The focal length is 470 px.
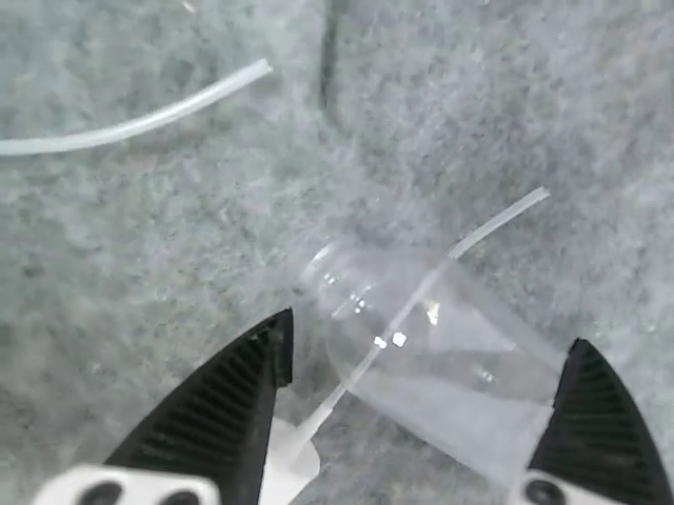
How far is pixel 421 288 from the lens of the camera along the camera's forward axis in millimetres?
141

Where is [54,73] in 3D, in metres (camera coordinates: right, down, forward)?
(-0.067, -0.041, 0.108)

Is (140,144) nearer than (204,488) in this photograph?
No

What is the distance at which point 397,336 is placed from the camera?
0.482 feet

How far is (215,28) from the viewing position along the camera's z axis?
0.108 m

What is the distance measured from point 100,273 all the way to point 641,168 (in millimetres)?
153

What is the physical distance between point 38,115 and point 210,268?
0.054 meters

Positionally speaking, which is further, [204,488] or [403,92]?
[403,92]

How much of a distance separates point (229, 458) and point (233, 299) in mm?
56

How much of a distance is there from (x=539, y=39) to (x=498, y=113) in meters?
0.019

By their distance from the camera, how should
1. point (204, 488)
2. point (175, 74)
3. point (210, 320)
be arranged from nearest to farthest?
point (204, 488) < point (175, 74) < point (210, 320)

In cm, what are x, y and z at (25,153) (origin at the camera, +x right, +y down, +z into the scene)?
(-7.7, -2.4, 11.5)

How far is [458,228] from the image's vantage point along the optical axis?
13.6 centimetres

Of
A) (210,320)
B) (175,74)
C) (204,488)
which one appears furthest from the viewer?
(210,320)

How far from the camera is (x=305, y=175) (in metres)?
0.124

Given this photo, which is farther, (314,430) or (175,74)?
(314,430)

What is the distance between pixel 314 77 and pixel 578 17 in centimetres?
6.6

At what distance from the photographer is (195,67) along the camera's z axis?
4.36 inches

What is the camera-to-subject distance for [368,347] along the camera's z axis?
14.8 centimetres

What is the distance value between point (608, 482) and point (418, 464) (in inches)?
4.18

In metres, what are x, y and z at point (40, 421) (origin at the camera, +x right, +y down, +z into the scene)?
(-0.094, 0.052, 0.146)

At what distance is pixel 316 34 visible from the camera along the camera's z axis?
0.110 metres

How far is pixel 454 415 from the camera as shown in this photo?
15.7cm
